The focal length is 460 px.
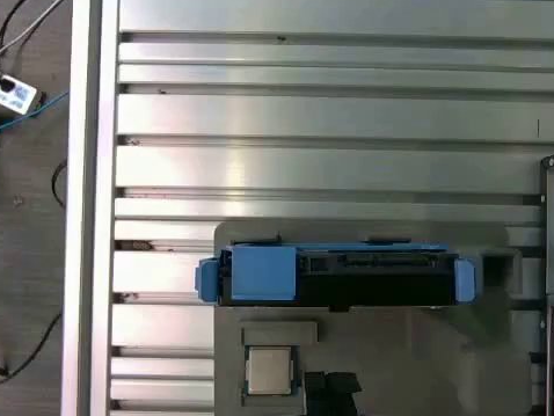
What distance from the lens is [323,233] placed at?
13.36 inches

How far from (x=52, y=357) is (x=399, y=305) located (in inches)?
48.74

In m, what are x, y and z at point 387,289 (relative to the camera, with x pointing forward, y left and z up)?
(0.189, -0.046, -0.034)

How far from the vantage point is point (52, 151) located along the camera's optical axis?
122.7 centimetres

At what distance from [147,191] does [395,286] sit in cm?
22.7

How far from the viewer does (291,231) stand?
340 mm

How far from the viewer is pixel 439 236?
33.6 cm

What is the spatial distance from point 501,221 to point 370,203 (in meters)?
0.100

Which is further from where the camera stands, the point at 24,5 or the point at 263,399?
the point at 24,5

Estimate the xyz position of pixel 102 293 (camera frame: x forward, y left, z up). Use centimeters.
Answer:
(35.0, 13.1, -6.5)

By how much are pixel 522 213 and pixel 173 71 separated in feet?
0.946

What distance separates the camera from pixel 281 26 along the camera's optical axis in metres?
0.357

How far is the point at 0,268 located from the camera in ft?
3.971

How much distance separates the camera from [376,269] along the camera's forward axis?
7.48 inches

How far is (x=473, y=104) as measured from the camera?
1.135 feet

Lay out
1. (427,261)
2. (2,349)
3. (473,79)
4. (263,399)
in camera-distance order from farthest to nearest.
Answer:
(2,349) → (473,79) → (263,399) → (427,261)

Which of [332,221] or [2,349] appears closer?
[332,221]

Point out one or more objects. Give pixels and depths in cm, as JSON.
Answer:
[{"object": "square chip", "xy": [267, 371], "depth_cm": 32.4}, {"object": "disk", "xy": [335, 274], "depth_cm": 19.0}, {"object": "gray holder", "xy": [415, 352], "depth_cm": 32.9}]
